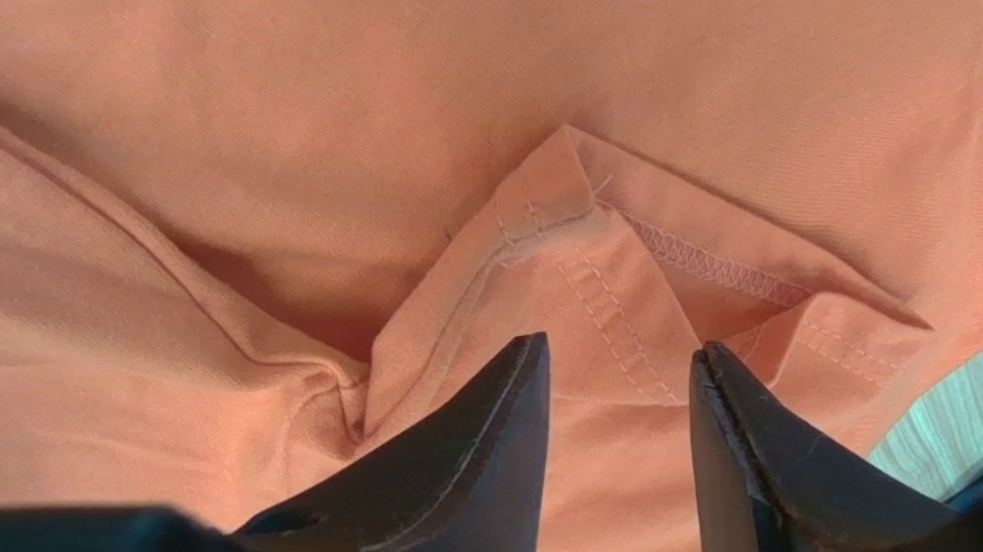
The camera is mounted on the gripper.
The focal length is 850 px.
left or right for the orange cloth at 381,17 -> left
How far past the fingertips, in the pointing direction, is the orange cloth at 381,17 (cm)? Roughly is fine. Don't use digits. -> four centimetres
